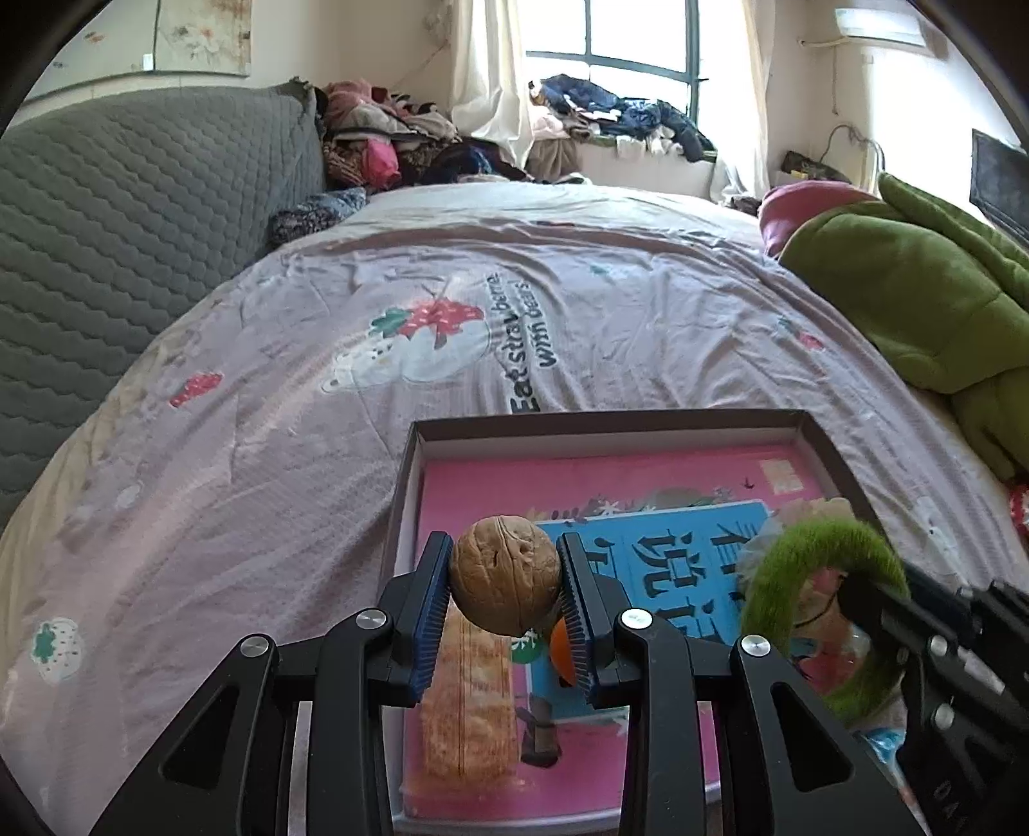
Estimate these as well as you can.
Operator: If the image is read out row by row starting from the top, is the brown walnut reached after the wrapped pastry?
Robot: No
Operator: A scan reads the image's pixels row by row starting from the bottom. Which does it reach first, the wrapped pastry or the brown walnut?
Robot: The wrapped pastry
